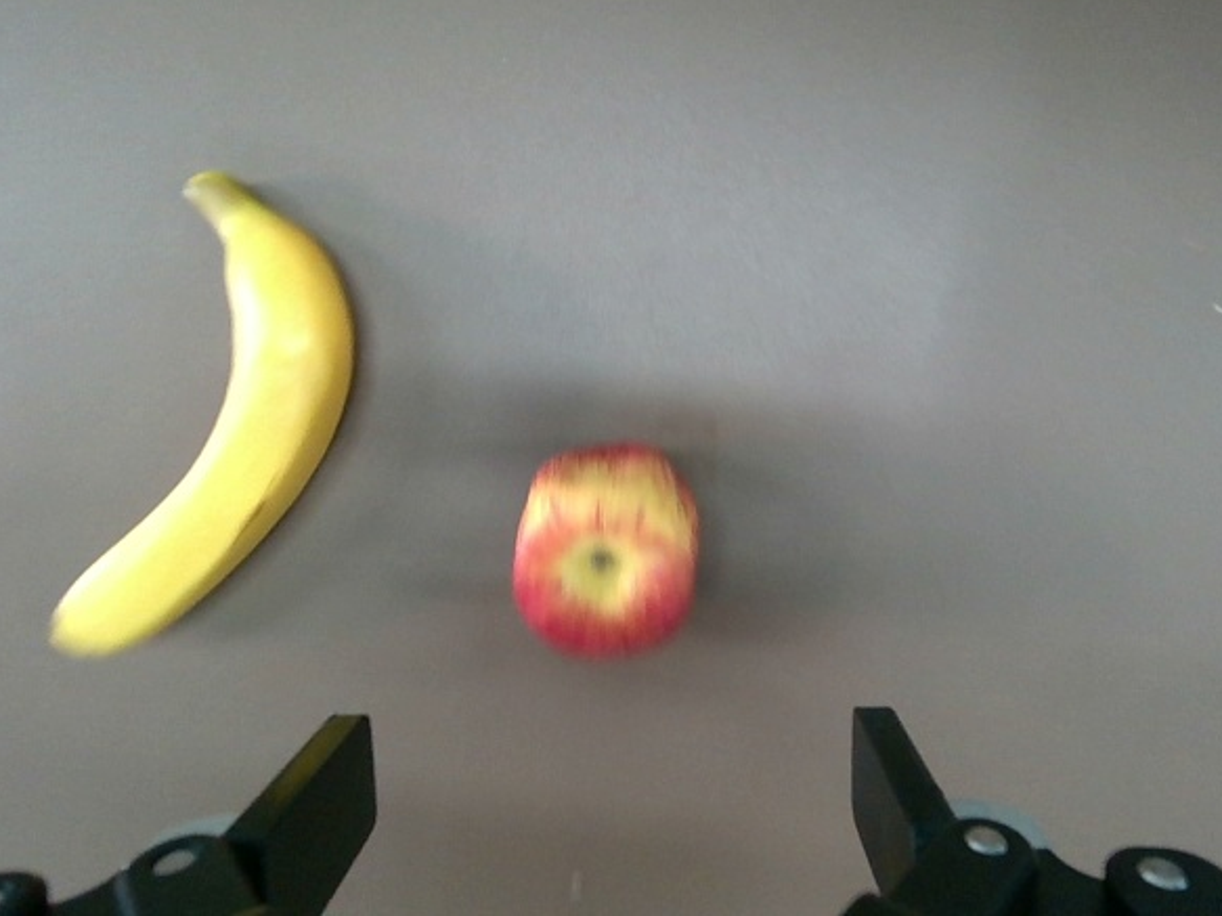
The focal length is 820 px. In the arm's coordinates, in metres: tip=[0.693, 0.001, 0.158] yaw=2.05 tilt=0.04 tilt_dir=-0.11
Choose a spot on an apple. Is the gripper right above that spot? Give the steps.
Apple: at (608, 529)
Going straight down, the gripper lands at: (648, 555)
Offset right in the image ≈ -0.013 m
Offset up in the image ≈ 0.009 m
Image right, in the arm's axes = (cos(yaw), sin(yaw)) = (cos(2.05), sin(2.05)) = (-0.461, 0.887)
Image up, in the arm's axes = (-sin(yaw), cos(yaw)) = (-0.887, -0.461)
Move = offset right · image right + offset up · image up = -0.013 · (-0.461, 0.887) + 0.009 · (-0.887, -0.461) = (-0.002, -0.016) m
Goal = tip + move = (0.693, 0.001) + (-0.002, -0.016) = (0.691, -0.015) m
Distance to move = √((-0.002)² + (-0.016)²) = 0.016 m
Lined up (within 0.02 m)? 0.016 < 0.02, so yes
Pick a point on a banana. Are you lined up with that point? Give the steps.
Banana: at (292, 365)
Going straight down, the gripper lands at: (648, 555)
Offset right in the image ≈ -0.129 m
Offset up in the image ≈ 0.068 m
Image right, in the arm's axes = (cos(yaw), sin(yaw)) = (cos(2.05), sin(2.05)) = (-0.461, 0.887)
Image up, in the arm's axes = (-sin(yaw), cos(yaw)) = (-0.887, -0.461)
Move = offset right · image right + offset up · image up = -0.129 · (-0.461, 0.887) + 0.068 · (-0.887, -0.461) = (-0.001, -0.146) m
Goal = tip + move = (0.693, 0.001) + (-0.001, -0.146) = (0.692, -0.145) m
Distance to move = √((-0.001)² + (-0.146)²) = 0.146 m
Lined up (within 0.02 m)? 0.146 ≥ 0.02, so no
